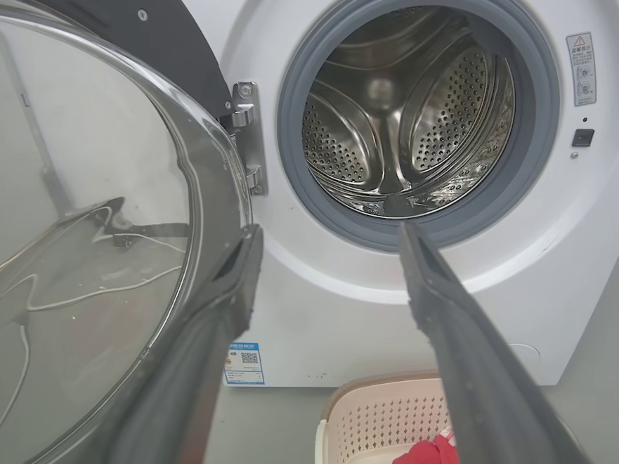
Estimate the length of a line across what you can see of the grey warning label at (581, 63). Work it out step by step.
Physical span ≈ 8.0 cm
Endpoints: (578, 34), (587, 104)
Apparent span = √((587 - 578)² + (104 - 34)²) = 71 px
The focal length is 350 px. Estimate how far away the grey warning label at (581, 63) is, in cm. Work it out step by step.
Distance from the camera = focal length · physical span / apparent span = 350 · 8.0 / 71 = 39.4 cm
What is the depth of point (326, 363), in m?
0.59
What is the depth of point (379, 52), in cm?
72.1
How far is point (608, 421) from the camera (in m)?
0.59
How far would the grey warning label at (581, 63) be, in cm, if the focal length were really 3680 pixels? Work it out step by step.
Distance from the camera = focal length · physical span / apparent span = 3680 · 8.0 / 71 = 414.6 cm
